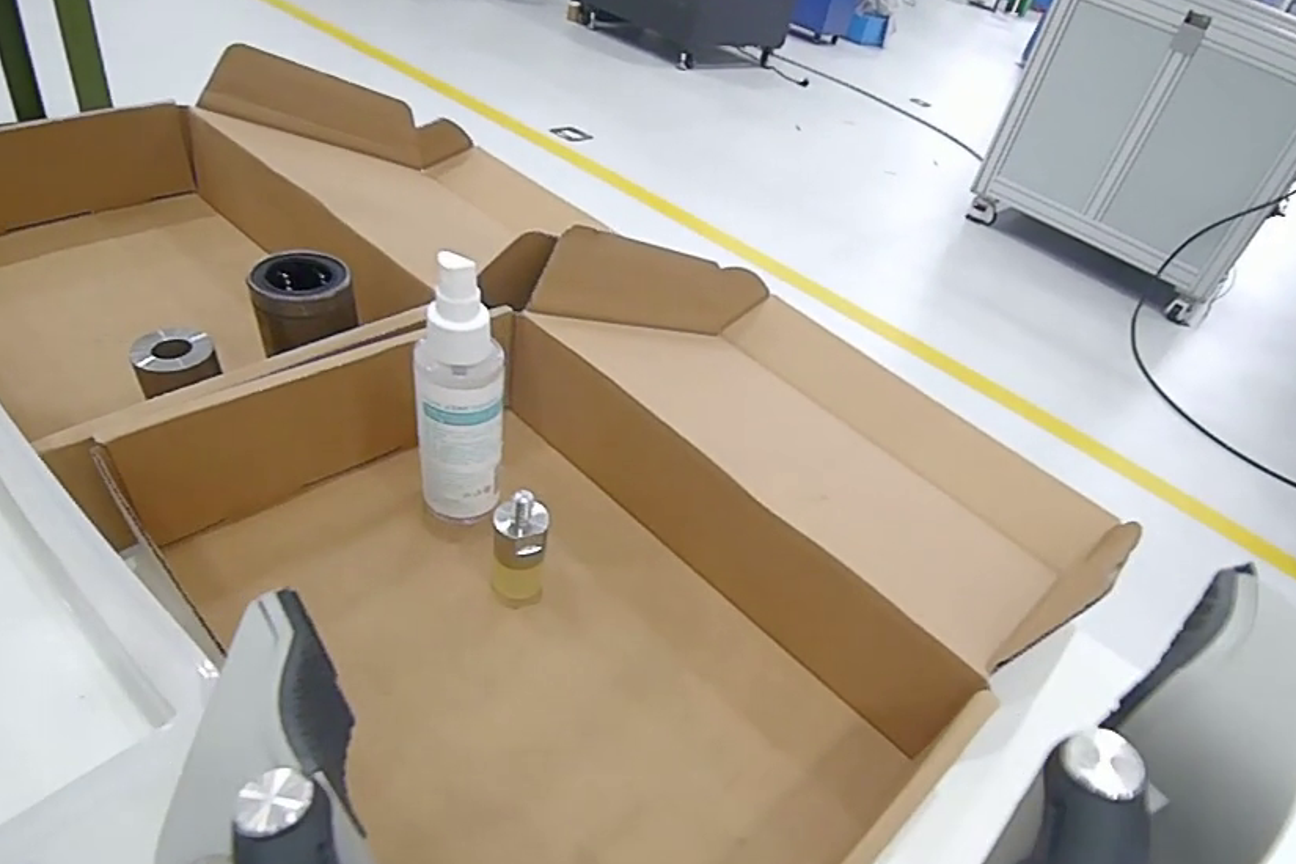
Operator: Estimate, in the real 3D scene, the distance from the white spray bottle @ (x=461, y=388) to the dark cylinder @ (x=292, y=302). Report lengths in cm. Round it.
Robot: Approximately 13 cm.
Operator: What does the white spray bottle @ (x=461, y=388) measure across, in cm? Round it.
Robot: About 4 cm.
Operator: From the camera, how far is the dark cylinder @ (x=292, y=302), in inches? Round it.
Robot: Roughly 15 in from the viewpoint.
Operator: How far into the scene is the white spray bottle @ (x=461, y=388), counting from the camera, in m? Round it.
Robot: Depth: 0.33 m.
